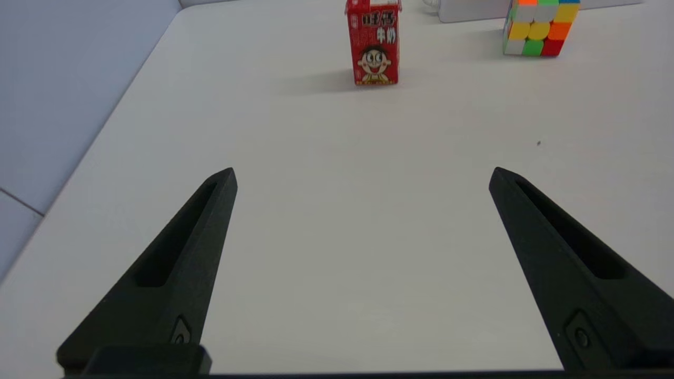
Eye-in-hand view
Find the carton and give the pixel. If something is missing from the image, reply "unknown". x=374, y=44
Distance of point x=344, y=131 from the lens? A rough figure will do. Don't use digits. Three hundred forty-three millimetres
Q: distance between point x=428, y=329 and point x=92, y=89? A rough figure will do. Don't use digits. Four hundred thirty-seven millimetres
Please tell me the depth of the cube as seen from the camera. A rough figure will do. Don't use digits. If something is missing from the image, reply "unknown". Three hundred forty-eight millimetres
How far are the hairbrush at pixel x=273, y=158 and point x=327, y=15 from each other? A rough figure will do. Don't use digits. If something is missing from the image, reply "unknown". unknown
